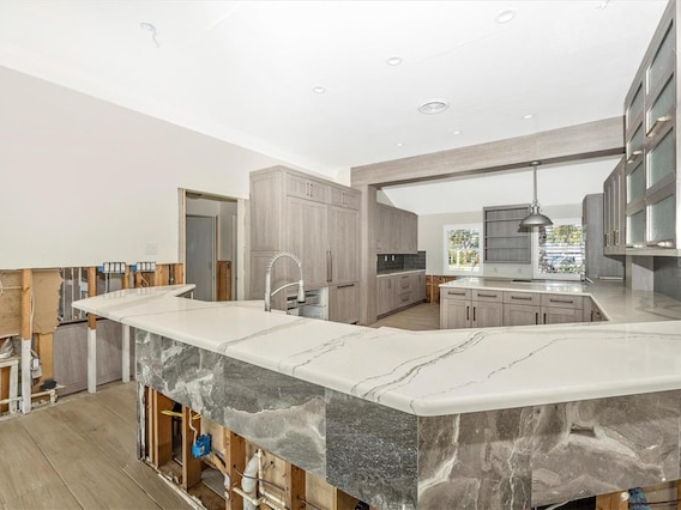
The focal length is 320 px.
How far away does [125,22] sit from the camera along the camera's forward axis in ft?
7.00

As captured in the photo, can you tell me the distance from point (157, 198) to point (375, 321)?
12.6 feet

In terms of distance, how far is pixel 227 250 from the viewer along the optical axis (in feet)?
17.0

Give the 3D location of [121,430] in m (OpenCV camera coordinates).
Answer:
(-1.61, 1.30, 2.38)

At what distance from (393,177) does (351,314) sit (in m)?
2.29

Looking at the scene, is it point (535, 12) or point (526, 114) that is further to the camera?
point (526, 114)

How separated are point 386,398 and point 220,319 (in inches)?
35.9

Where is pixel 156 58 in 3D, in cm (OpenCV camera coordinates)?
(-145, -156, 254)

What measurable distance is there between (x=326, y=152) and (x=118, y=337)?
3459 millimetres

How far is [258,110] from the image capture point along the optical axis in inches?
135

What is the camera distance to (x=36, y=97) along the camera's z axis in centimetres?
267

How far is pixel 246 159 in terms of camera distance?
4.26m

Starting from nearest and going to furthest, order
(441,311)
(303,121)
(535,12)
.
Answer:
1. (535,12)
2. (303,121)
3. (441,311)

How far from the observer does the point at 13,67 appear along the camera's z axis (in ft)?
8.37

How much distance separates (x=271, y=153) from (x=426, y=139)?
85.3 inches

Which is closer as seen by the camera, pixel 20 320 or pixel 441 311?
pixel 20 320

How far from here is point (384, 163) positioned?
5049mm

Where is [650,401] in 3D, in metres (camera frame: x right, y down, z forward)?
(0.84, 0.40, 0.84)

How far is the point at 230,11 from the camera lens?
1.98m

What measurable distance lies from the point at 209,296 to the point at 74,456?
3.08 m

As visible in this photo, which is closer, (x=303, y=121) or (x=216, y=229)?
(x=303, y=121)

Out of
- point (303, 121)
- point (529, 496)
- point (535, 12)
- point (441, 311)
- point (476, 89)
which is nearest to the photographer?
point (529, 496)

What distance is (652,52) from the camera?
1778 millimetres
